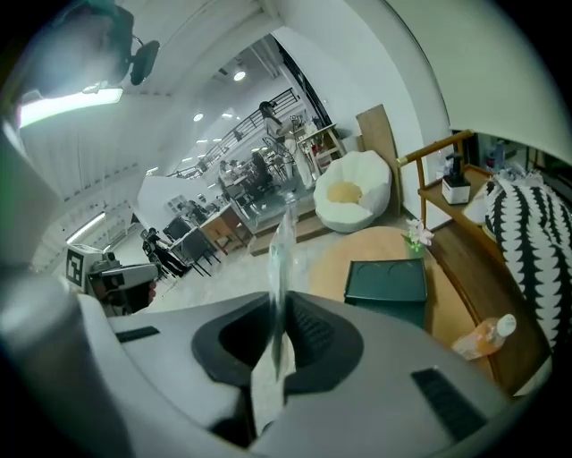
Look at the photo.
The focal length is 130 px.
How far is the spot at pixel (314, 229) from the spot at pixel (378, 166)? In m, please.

0.95 m.

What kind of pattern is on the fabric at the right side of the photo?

The fabric has a bold black and white pattern of repeated leaf-like or chevron shapes in rows.

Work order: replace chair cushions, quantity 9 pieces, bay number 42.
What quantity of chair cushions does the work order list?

9 pieces

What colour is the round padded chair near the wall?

The round padded chair is white.

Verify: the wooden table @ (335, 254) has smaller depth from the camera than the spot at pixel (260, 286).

Yes.

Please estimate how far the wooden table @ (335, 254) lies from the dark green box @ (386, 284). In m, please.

0.31 m.

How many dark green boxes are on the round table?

There is one dark green box on the round table.

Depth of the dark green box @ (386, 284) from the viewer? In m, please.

0.34 m.

